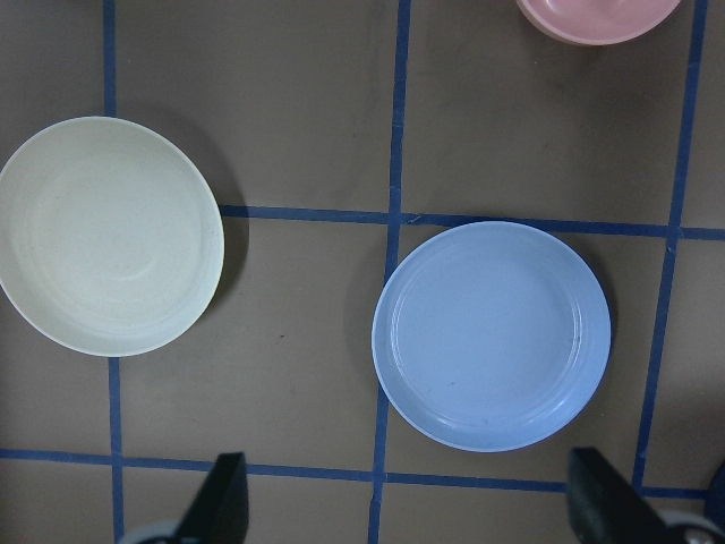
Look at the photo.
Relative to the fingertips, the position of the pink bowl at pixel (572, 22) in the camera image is higher.
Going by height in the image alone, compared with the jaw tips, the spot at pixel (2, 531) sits lower.
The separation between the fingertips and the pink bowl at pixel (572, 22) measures 0.39 m.
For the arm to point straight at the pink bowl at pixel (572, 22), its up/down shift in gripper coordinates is 0.23 m up.
